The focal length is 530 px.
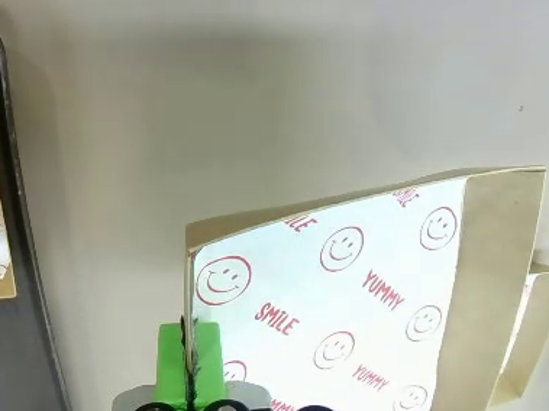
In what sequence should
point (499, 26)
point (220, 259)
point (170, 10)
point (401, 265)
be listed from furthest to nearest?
point (499, 26) → point (170, 10) → point (401, 265) → point (220, 259)

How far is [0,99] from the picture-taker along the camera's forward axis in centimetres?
26.2

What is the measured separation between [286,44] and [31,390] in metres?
0.322

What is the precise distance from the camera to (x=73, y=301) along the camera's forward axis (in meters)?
0.349

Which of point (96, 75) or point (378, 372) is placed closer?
point (378, 372)

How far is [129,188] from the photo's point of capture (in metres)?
0.321

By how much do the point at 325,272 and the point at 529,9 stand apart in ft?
0.881

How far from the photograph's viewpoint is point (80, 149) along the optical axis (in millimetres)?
305

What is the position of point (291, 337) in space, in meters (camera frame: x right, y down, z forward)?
(0.006, 0.044, 0.172)

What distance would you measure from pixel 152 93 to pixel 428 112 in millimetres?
178

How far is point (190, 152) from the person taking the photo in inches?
12.58

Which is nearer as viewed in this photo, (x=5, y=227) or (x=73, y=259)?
(x=5, y=227)

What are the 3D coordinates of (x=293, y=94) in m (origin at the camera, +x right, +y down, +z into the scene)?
(0.012, -0.067, 0.316)

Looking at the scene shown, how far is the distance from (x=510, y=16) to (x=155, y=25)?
23.3cm

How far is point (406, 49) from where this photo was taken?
12.42 inches

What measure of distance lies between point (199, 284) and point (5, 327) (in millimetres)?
266

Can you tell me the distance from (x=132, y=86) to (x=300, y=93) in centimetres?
10.1

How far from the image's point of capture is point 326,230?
163 mm

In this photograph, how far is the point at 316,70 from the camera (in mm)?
312

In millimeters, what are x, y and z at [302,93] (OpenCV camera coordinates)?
(18, -68, 316)

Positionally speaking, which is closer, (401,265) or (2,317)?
(401,265)

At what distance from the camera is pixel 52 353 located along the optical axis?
355 mm

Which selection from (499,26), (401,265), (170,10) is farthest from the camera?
(499,26)
